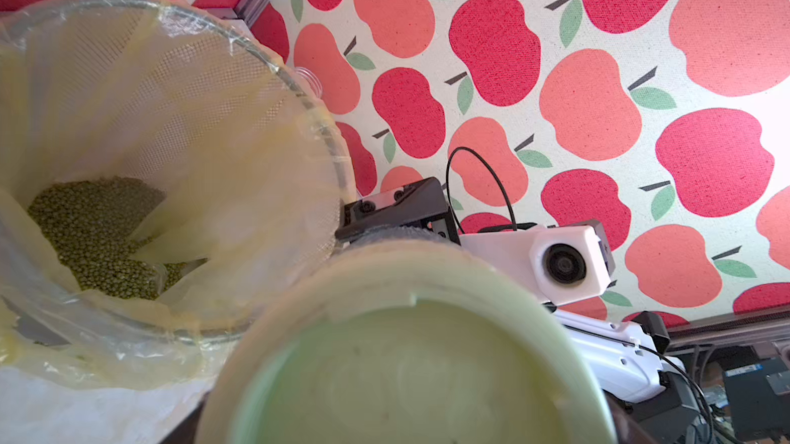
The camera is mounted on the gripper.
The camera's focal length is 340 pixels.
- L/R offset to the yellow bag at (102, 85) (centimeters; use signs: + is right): -23.1
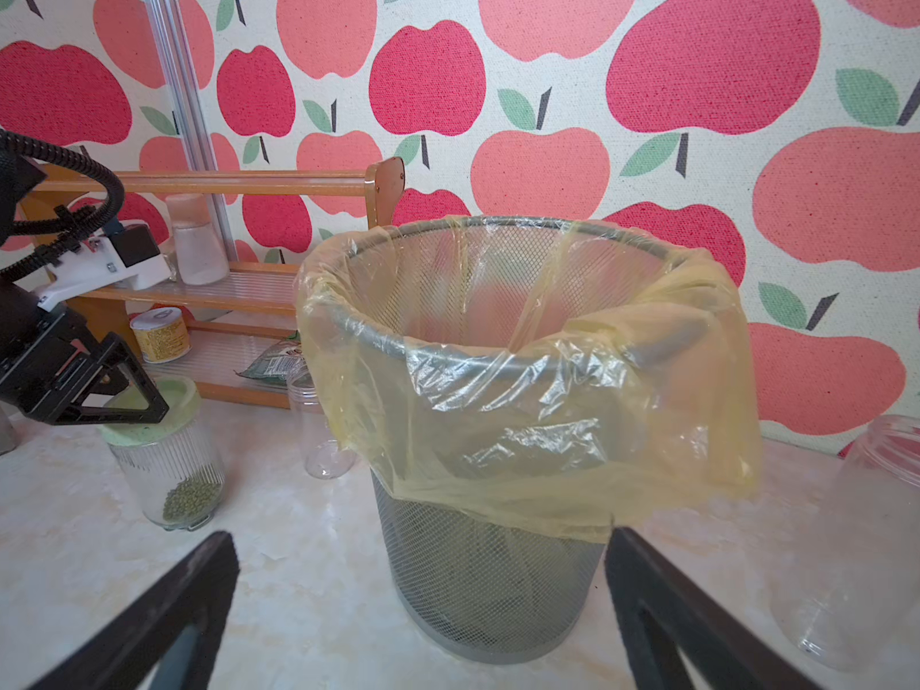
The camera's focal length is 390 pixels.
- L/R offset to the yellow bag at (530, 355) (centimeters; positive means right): +4.4
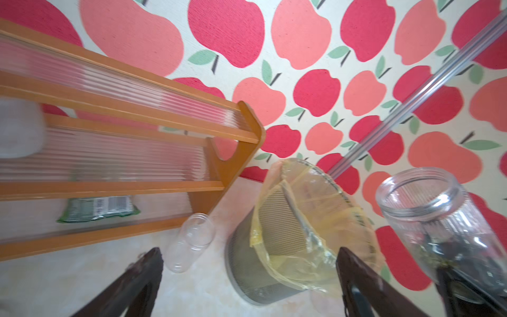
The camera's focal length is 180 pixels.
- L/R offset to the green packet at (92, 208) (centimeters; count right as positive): -29.6
